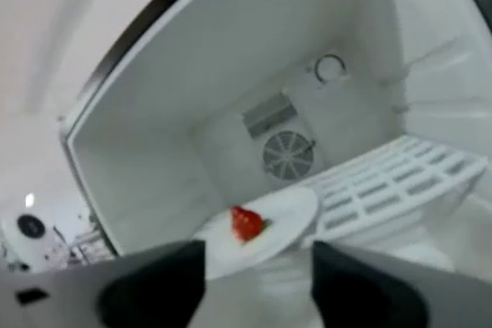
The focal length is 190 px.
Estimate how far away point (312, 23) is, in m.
0.196
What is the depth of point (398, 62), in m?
0.165
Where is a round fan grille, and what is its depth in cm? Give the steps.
Position in the image: (289, 158)
Edge pixels: (263, 155), (313, 155)
Span in pixels = 313 − 263 = 50 px
True span ≈ 8.2 cm
Distance from the camera = focal length × true span / span in pixels = 190 × 8.2 / 50 = 31.2 cm
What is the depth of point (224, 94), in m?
0.294
